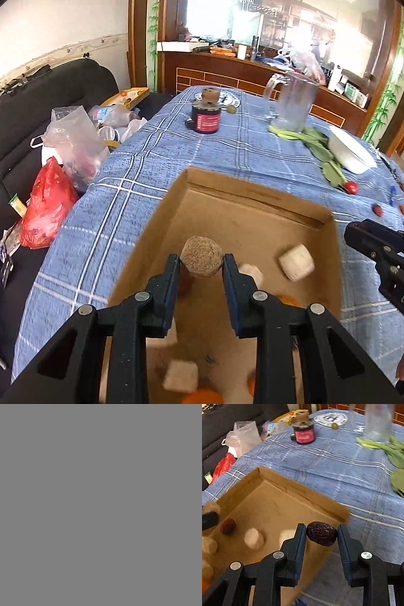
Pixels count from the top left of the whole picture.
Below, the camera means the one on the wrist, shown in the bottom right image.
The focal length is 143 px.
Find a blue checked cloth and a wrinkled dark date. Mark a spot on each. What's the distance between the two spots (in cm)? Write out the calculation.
Blue checked cloth: at (345, 469), depth ~ 29.5 cm
Wrinkled dark date: at (322, 533), depth ~ 11.1 cm
Gap in the image plane ~ 9.3 cm
Depth gap = 29.5 - 11.1 = 18.4 cm
Total distance = sqrt(gap in the image plane**2 + depth gap**2) = sqrt(9.3**2 + 18.4**2) = 20.6 cm
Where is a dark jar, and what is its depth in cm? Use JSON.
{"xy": [303, 432], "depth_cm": 35.1}
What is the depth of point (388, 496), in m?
0.238
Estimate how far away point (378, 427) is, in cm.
32.2
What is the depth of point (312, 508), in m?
0.235
